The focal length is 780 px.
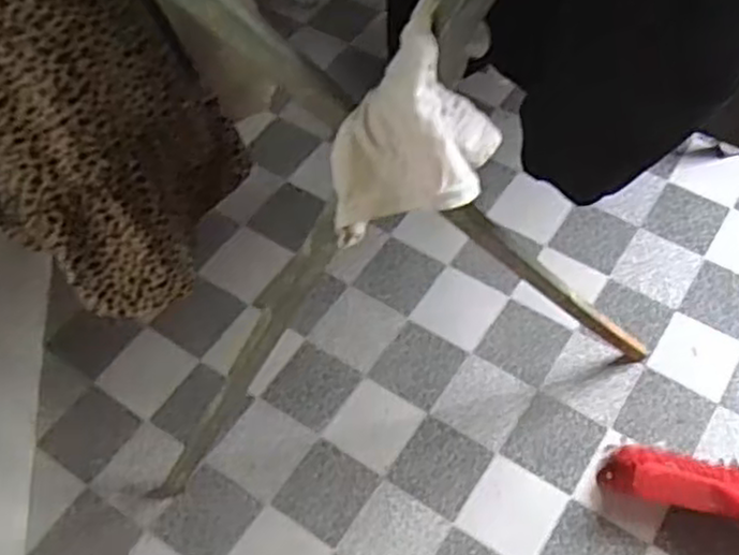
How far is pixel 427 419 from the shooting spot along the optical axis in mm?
1375

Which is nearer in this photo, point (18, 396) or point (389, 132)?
point (389, 132)

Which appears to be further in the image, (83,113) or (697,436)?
(697,436)

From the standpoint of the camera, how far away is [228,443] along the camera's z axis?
4.617 feet

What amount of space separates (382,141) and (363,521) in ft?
2.79

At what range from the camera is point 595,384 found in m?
1.36

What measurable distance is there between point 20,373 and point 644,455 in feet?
3.52

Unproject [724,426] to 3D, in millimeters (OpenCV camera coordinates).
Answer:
(613, 258, 1303)

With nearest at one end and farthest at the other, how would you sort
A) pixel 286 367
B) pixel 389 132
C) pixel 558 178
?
pixel 389 132, pixel 558 178, pixel 286 367

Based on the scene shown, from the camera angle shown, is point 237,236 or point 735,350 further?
point 237,236

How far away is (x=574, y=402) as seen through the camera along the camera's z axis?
4.424 ft

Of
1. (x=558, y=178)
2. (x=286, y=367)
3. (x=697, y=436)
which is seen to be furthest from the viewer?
(x=286, y=367)

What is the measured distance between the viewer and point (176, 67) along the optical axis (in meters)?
0.81

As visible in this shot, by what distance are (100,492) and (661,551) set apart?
3.073ft

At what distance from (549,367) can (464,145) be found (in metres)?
0.88

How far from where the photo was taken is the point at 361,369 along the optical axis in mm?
1453

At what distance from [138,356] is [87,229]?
70.3 cm

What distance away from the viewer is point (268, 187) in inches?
66.11

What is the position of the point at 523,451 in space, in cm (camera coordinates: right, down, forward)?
(26.6, 29.7, 132.4)

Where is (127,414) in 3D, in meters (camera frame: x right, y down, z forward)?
(-0.433, 0.247, 1.461)

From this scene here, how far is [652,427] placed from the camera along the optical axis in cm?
132.8

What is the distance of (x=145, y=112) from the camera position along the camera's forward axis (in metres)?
0.79

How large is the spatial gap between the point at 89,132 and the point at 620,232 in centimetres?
110.2
